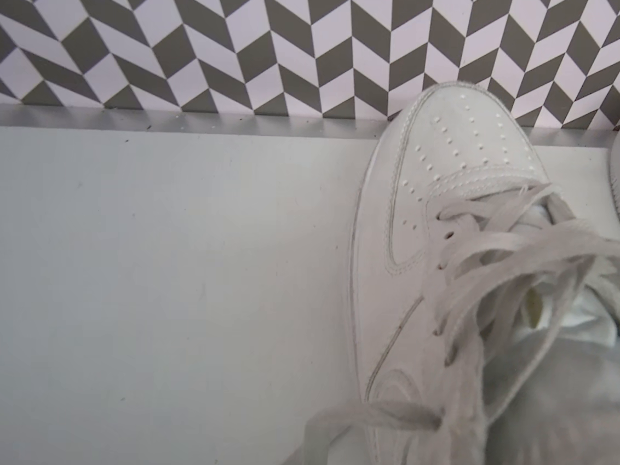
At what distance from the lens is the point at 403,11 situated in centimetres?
23.6

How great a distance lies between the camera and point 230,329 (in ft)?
0.69

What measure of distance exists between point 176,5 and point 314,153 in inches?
4.20

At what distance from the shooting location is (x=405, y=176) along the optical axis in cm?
20.3

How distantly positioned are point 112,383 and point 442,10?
26.9 centimetres

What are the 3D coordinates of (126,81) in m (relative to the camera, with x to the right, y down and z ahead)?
(-0.115, -0.091, 0.297)

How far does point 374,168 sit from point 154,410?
0.16 meters

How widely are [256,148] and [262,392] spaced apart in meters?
0.16

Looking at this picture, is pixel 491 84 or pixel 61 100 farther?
pixel 61 100

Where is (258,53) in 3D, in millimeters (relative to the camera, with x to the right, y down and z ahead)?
(-28, -107, 270)

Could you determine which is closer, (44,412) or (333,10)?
(44,412)

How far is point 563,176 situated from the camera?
25.2cm

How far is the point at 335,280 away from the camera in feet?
0.73

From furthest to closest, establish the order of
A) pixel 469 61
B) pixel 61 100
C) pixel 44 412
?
pixel 61 100, pixel 469 61, pixel 44 412

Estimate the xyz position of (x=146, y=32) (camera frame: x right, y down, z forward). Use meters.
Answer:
(-0.092, -0.110, 0.271)

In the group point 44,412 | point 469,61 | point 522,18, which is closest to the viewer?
point 44,412

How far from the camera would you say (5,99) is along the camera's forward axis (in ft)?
1.06

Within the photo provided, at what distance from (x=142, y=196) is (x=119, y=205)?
13 mm

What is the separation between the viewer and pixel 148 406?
196mm

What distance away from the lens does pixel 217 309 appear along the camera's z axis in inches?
8.62

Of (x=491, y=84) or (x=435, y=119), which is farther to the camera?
(x=491, y=84)

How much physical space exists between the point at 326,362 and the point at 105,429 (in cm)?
10.5

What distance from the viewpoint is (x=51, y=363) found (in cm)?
21.4
